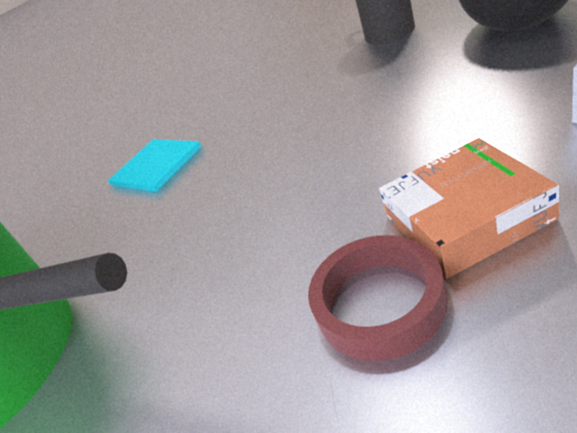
Of the box at (471, 204) and the spot at pixel (492, 120), the camera is farther from the spot at pixel (492, 120).
Between the tile at (154, 164) and the box at (471, 204), the distance is 42.5 cm.
distance from the spot at pixel (529, 253) to the spot at pixel (564, 78) is roughly 24.7 cm
The estimated depth of the tile at (154, 164) from the camera is 65.3 cm.
Straight-line distance, the spot at pixel (492, 120) to the spot at pixel (419, 235): 19.1 cm.
From the camera's viewpoint, the farther of the spot at pixel (419, 235) and the spot at pixel (564, 78) is the spot at pixel (564, 78).
Looking through the camera, the spot at pixel (222, 294) is about 43.7 cm away.
